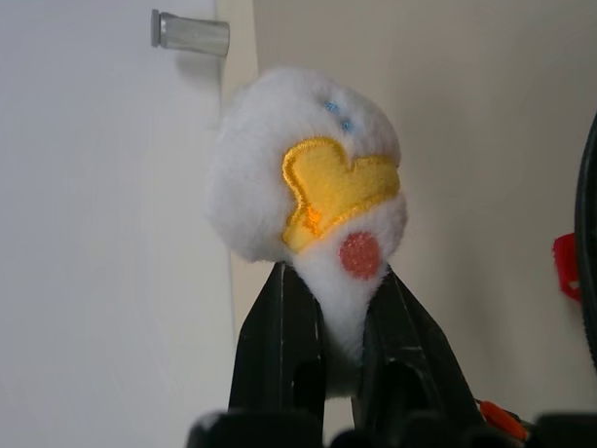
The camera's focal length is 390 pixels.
Under 20 cm from the camera, the white plush charm seen at x=303, y=156? Yes or no?

Yes

Please tell me the depth of the spot at x=371, y=355 as seen from the camera. No need to be exact.

6 cm or so.

Now determine: the spot at x=159, y=38 or the spot at x=218, y=161, which is farther from the camera?

Probably the spot at x=159, y=38.

From where this photo was taken, how far away is the spot at x=553, y=398? No need to be exact.

Approximately 13 cm.

Check whether the distance from the camera to the spot at x=390, y=131 exceeds 17 cm. Yes or no?

No

distance from the white plush charm seen at x=303, y=156 to the spot at x=159, y=38? No need to be exact.

approx 53 cm

distance camera the spot at x=226, y=69
No need to be exact.

56 cm or so.

